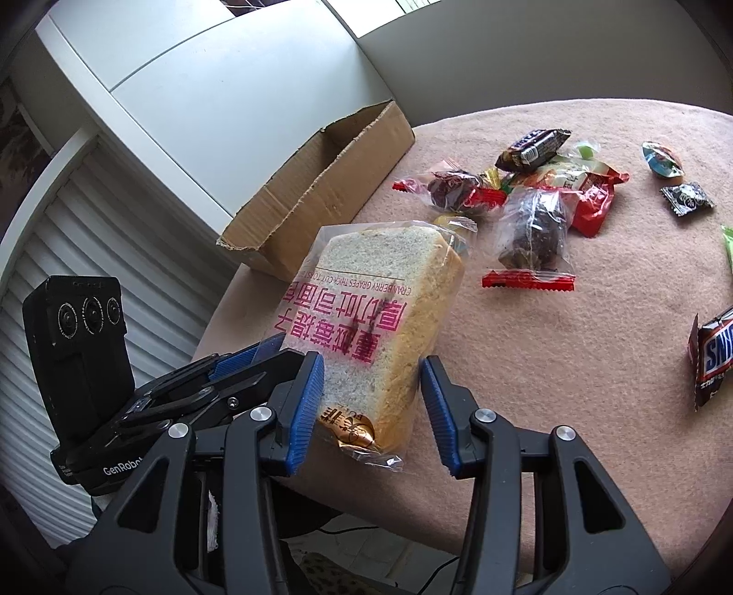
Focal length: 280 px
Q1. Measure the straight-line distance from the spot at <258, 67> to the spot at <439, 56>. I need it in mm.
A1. 453 millimetres

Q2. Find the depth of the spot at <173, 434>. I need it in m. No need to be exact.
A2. 0.06 metres

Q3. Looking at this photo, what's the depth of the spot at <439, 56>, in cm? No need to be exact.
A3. 53 centimetres

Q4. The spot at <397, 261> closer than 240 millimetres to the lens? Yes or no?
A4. yes

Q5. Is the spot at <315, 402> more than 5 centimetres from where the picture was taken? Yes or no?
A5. yes

